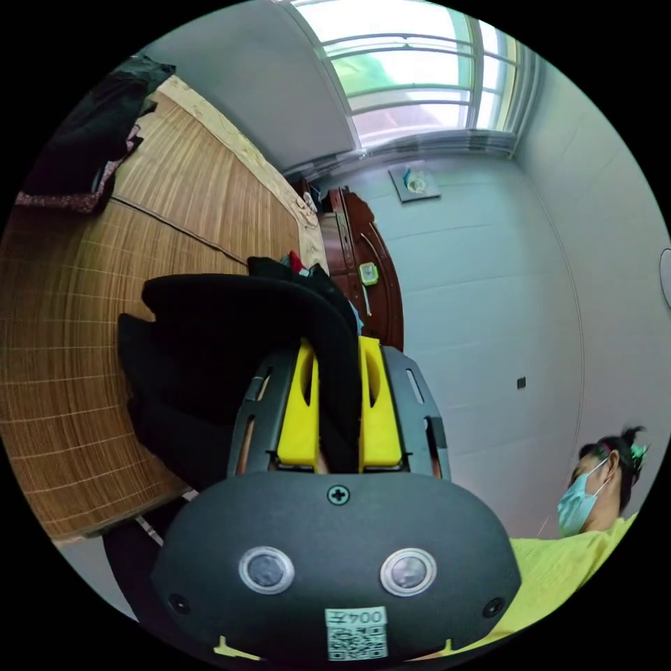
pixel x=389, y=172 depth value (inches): 68
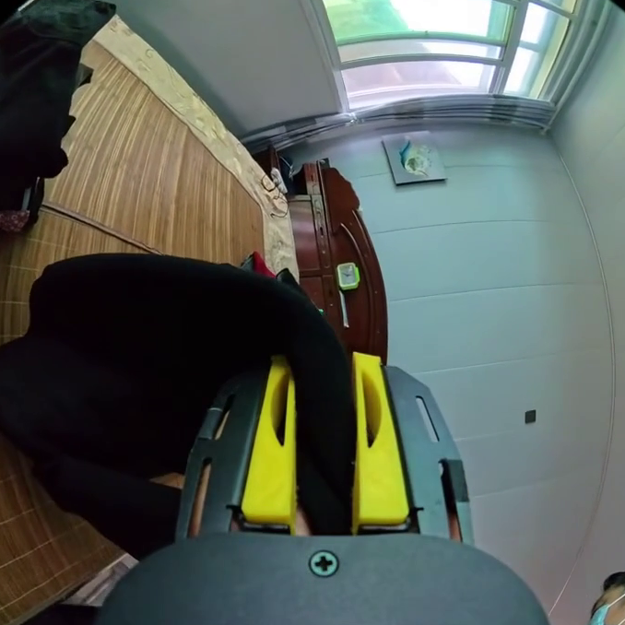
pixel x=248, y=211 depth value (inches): 53
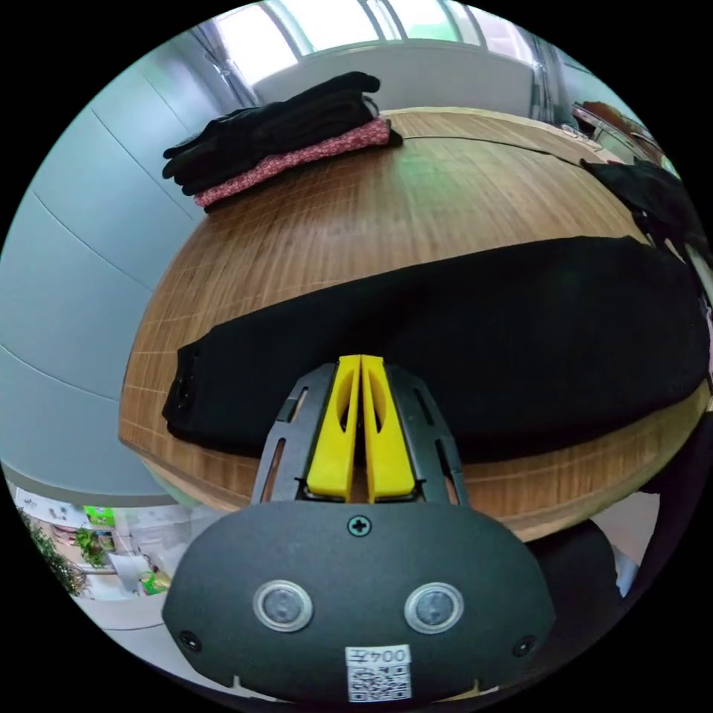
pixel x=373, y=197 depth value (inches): 10
